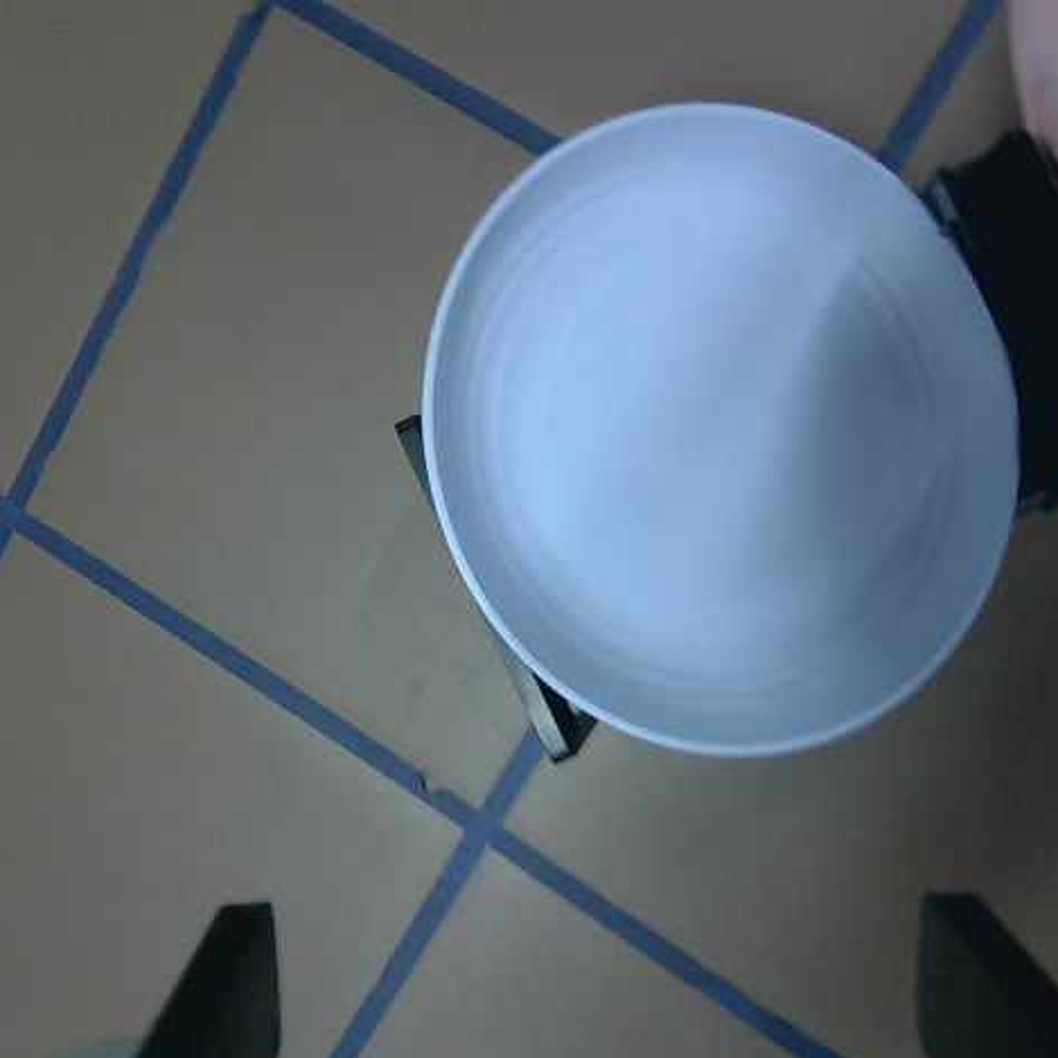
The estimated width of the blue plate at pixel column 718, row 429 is 7.3 inches.
